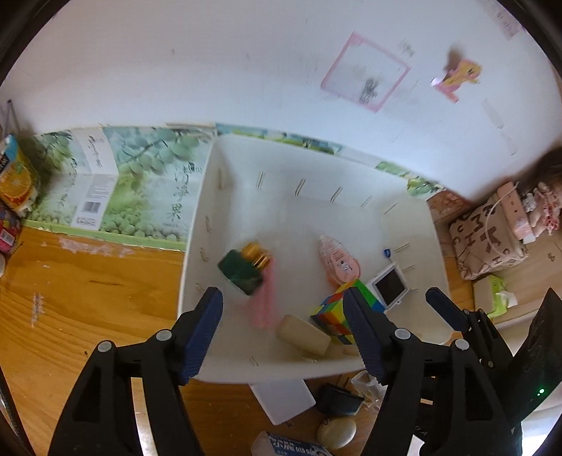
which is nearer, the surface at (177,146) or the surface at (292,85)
The surface at (292,85), by the look of it.
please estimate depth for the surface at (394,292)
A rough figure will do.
Around 0.27m.
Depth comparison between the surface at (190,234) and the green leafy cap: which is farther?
I don't see a green leafy cap.
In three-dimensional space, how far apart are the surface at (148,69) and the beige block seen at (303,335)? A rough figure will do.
It's about 0.31m.
